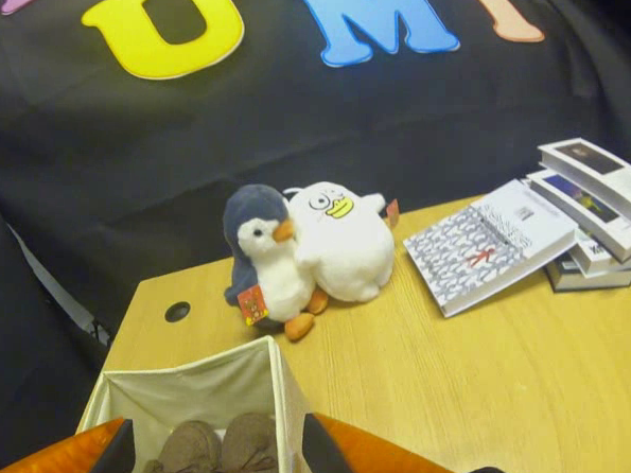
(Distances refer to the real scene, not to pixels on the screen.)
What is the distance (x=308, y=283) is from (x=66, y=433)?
80.9 cm

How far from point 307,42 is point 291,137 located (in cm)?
24.9

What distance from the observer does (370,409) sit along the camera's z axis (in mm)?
363

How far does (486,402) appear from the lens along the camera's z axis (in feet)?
1.09

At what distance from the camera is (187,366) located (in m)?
0.28

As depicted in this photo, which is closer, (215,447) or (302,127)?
(215,447)

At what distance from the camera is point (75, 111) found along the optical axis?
1.950 feet

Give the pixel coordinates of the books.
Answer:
(537,227)

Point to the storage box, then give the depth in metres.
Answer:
(208, 392), 0.299 metres

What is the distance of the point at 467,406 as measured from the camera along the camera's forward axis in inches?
13.19

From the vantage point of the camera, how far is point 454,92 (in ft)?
2.30

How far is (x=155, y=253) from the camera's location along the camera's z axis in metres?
0.80

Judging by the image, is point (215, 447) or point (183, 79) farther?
point (183, 79)

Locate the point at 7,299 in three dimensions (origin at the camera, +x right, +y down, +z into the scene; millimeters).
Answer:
(-729, 150, 583)

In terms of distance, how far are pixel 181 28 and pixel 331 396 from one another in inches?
31.57

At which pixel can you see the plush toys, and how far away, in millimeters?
(309, 253), 468 millimeters

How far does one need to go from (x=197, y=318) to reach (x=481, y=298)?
0.48 meters

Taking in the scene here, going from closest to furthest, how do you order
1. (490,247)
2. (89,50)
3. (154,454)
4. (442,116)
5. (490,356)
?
(154,454) → (490,356) → (490,247) → (89,50) → (442,116)

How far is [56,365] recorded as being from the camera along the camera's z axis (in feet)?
2.17

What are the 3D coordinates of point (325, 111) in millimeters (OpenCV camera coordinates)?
(36, -304, 706)
